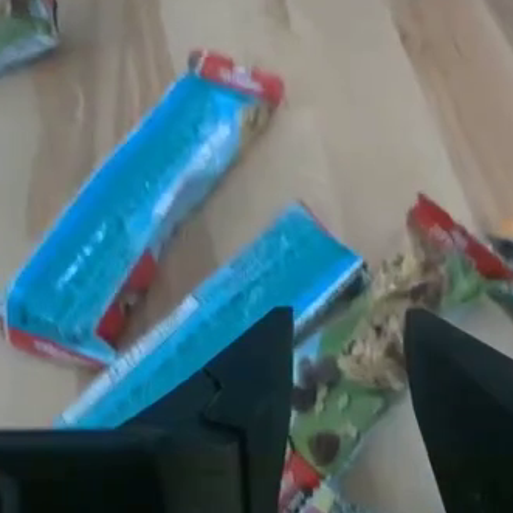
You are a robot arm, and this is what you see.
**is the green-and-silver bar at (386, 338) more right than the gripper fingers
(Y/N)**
Y.

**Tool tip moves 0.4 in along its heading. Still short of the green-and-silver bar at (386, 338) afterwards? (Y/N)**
Y.

